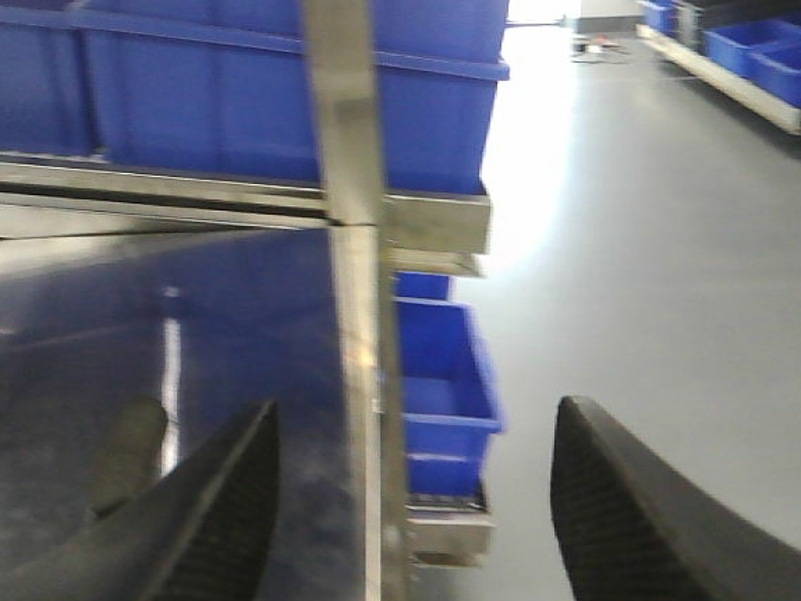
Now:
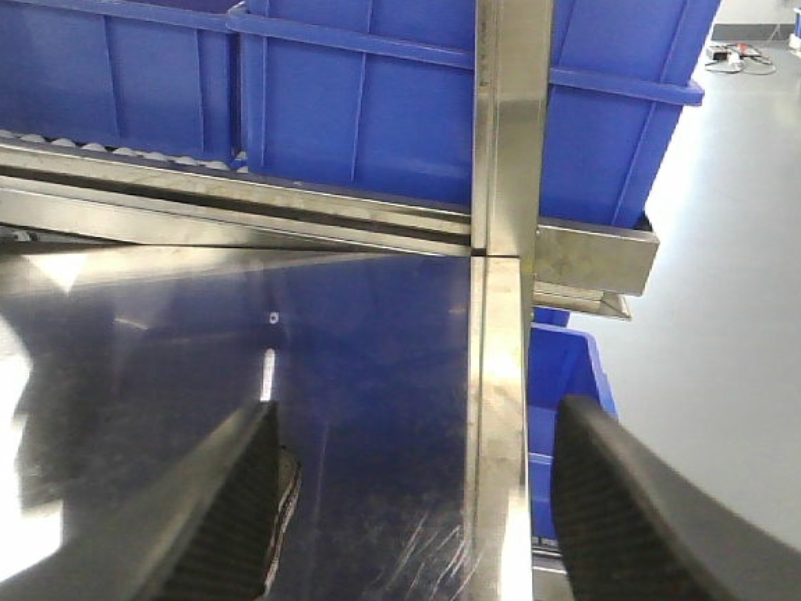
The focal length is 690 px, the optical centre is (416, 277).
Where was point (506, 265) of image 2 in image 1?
[361, 233]
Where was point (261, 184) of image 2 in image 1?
[123, 173]
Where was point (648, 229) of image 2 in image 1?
[483, 193]
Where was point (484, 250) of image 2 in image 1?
[340, 220]
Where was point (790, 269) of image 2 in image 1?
[649, 237]
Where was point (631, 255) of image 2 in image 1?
[473, 218]
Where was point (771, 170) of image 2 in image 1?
[630, 150]
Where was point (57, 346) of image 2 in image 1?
out of view
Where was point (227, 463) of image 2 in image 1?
on the gripper
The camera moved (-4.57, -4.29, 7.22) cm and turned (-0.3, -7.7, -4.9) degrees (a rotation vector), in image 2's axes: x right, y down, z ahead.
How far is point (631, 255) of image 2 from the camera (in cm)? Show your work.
Match in image 1: (473, 218)
Lens distortion: small
Without the rotation = (473, 218) rotated by (0.3, 7.7, 4.9) degrees = (573, 222)
Parallax in x = 573 − 631 = -58 px
Pixels from centre = 573 − 416 = 157 px
Depth = (focal length × move right − pixels from centre × move ahead) ÷ parallax = (690 × (-4.57) − 157 × 7.22) ÷ (-58) = (-3153.3 − 1133.54) ÷ (-58) = -4286.84 ÷ (-58) = 73.9 cm
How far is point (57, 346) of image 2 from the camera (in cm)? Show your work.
Match in image 1: out of view, so can't triangulate
Depth by eye ≈ 56.7 cm
